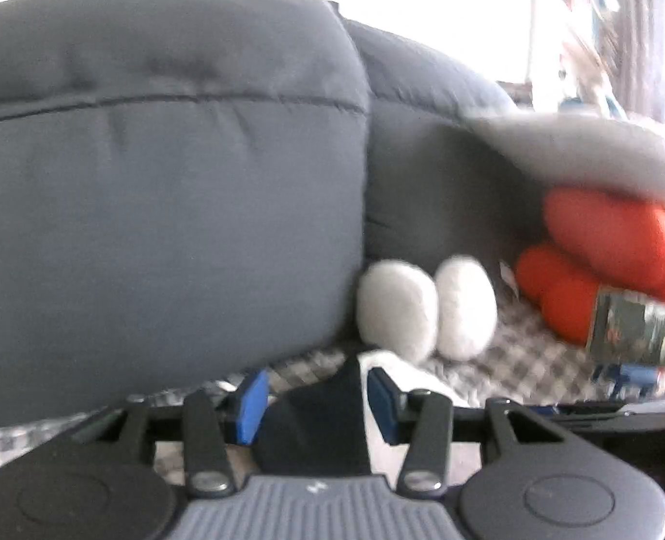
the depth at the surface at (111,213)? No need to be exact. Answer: 234mm
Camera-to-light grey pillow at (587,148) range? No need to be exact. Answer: 387mm
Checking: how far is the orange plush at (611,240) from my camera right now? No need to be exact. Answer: 378mm
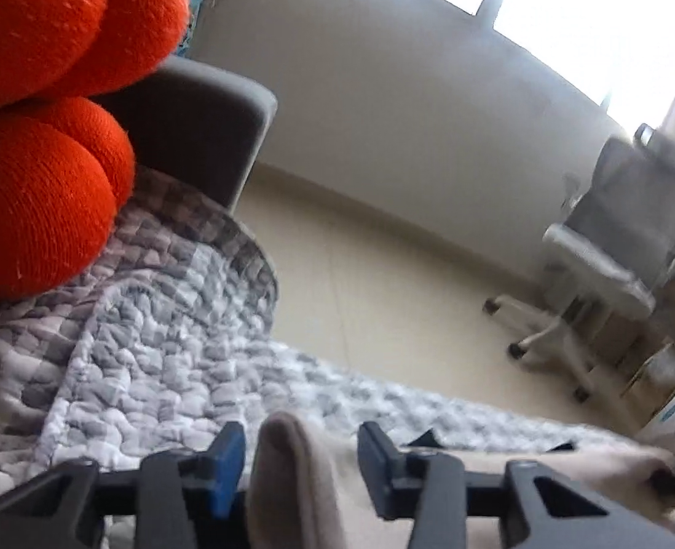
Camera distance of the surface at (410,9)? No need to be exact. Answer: 1690mm
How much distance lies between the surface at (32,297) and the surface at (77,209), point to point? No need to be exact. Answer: 58mm
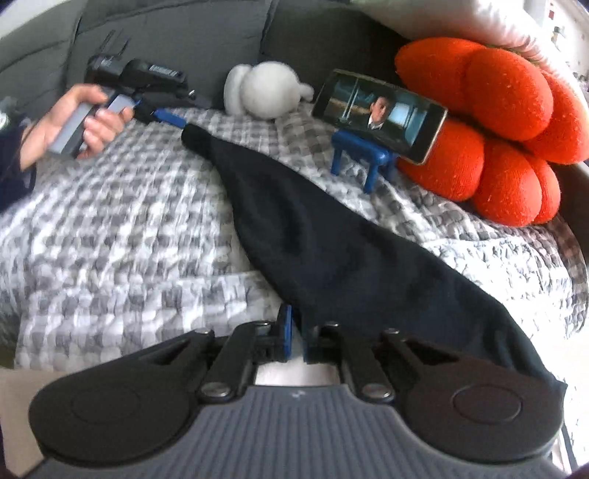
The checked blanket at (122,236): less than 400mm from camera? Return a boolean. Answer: true
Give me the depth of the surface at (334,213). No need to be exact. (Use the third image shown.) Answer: 234mm
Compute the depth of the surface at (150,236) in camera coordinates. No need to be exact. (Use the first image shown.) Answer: 250mm
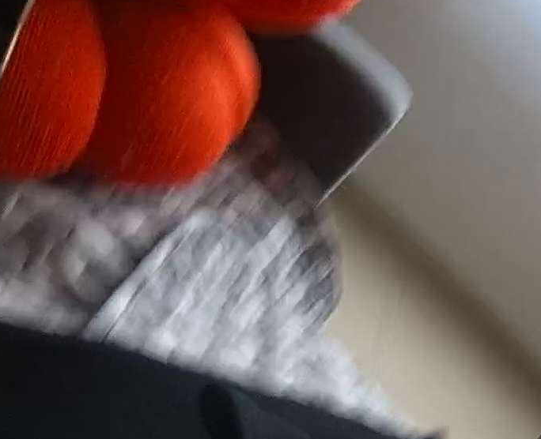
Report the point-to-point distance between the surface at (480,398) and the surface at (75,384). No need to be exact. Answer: 1658mm
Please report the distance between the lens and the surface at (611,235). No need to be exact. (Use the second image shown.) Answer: 1639mm
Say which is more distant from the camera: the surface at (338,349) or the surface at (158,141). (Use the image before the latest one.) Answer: the surface at (158,141)
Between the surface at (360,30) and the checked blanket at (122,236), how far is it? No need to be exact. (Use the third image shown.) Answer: 598mm
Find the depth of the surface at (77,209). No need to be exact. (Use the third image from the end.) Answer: 229mm
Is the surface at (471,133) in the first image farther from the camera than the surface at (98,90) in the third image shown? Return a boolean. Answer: true
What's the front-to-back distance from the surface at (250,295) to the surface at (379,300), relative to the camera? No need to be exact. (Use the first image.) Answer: 66mm
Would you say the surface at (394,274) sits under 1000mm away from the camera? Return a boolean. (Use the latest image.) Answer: false
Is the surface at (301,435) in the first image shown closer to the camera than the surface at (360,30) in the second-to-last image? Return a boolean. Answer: true
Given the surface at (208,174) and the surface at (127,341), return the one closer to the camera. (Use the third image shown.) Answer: the surface at (127,341)
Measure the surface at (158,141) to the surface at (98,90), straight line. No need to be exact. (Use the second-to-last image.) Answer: 166mm
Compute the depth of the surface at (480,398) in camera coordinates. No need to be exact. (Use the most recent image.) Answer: 1623mm
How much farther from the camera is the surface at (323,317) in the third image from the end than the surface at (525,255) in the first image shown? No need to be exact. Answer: 687mm
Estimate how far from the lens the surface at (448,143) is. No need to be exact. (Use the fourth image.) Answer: 1956mm
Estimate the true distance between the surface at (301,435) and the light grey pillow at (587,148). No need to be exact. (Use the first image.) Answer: 494mm
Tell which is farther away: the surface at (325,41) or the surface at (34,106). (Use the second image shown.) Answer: the surface at (325,41)
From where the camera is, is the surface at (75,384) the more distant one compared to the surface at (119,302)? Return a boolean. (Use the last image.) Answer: false
